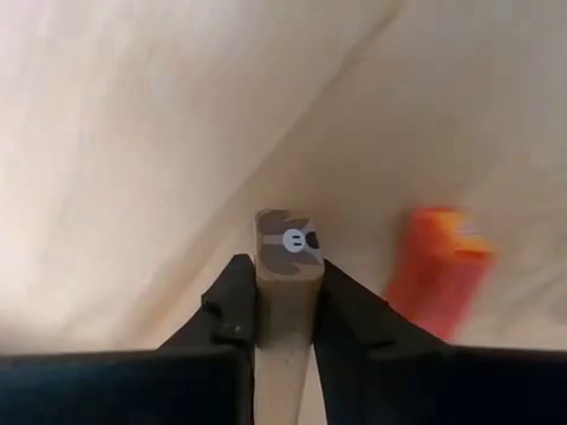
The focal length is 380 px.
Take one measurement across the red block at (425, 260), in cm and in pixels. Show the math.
True size ≈ 2.7 cm
Edge pixels: (396, 245), (478, 289)
Apparent size = √((478 - 396)² + (289 - 245)²) = 93 px
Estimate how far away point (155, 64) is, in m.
0.096
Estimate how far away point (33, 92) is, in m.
0.101
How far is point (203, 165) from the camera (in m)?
0.110
